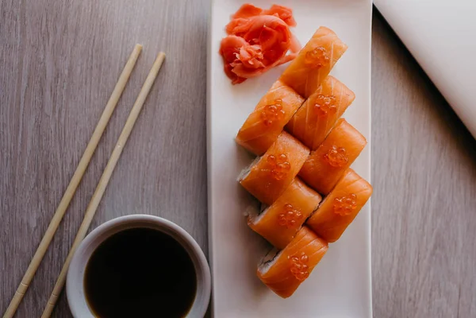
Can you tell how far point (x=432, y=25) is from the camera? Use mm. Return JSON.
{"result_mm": 463}

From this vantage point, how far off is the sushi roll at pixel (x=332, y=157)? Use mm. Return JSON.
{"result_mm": 424}

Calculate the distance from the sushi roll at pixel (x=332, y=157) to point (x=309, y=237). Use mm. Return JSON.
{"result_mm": 50}

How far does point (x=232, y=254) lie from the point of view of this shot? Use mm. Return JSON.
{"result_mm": 434}

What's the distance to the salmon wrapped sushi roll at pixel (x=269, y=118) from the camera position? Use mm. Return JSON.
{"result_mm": 416}

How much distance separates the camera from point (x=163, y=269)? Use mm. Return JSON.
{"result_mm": 423}

